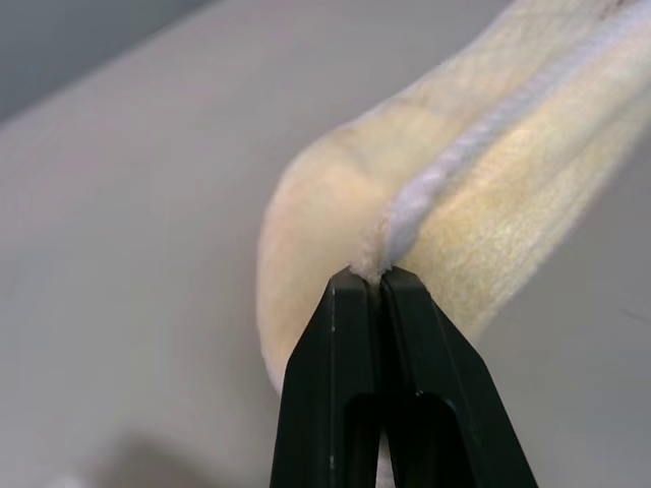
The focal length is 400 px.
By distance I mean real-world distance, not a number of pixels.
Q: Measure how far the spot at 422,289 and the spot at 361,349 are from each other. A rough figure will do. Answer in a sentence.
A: The distance is about 20 millimetres.
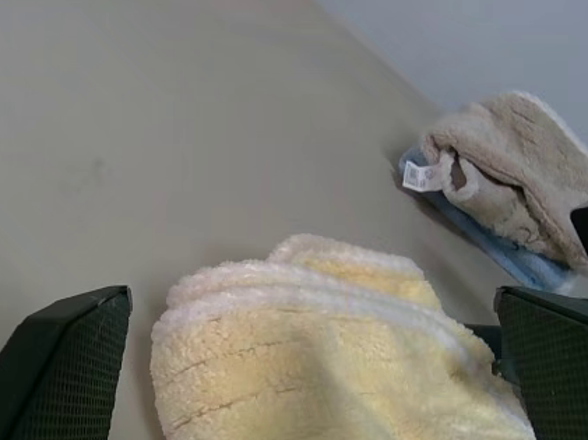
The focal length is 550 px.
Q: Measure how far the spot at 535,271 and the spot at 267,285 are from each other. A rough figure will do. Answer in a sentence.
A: The distance is about 282 millimetres.
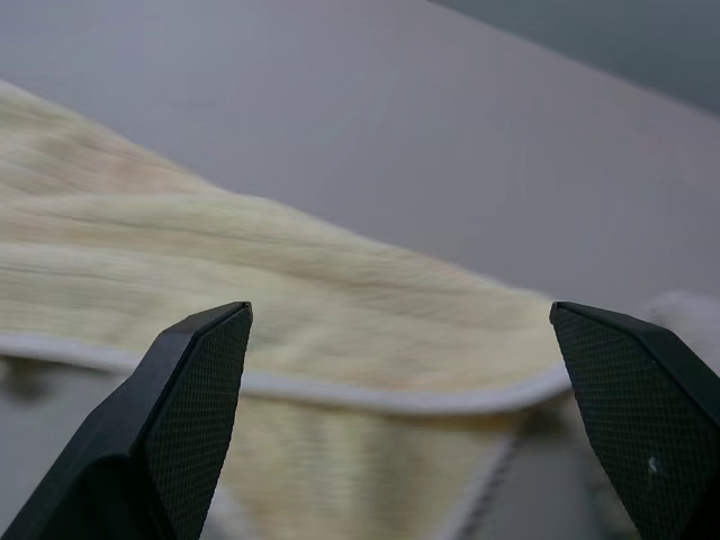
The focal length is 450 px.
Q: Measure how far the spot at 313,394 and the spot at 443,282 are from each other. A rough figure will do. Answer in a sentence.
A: The distance is about 82 millimetres.
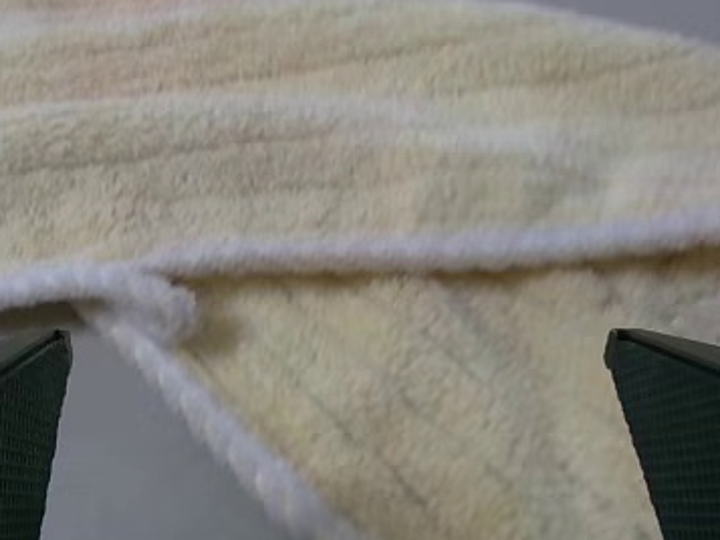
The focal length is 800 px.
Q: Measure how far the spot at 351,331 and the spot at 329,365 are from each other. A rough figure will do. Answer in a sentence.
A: The distance is about 9 millimetres.
